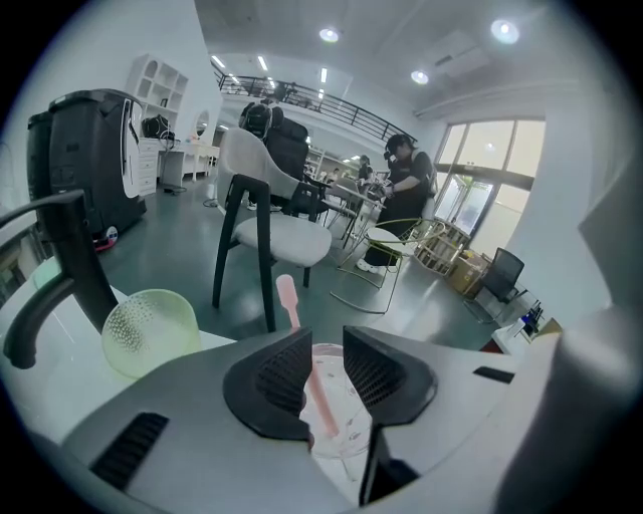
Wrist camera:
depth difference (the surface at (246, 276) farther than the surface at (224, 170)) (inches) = 20.4
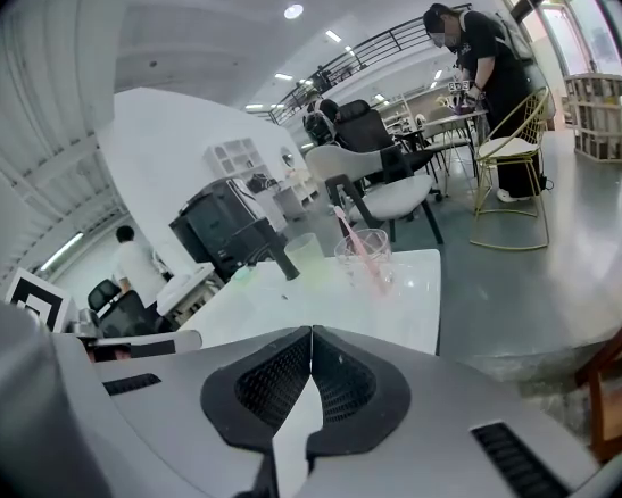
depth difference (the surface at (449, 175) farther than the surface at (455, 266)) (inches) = 33.1
